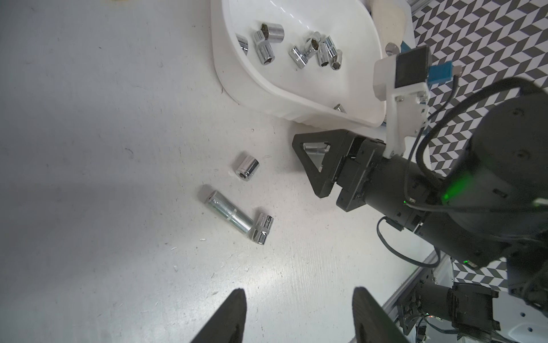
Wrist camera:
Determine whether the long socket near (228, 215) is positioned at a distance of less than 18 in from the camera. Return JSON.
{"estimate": true}

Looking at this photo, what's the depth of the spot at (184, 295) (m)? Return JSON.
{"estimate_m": 0.169}

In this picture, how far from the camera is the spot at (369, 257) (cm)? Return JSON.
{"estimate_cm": 35.0}

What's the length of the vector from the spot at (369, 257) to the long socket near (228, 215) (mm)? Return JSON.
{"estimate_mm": 278}

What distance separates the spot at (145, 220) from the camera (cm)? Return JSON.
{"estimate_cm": 15.6}

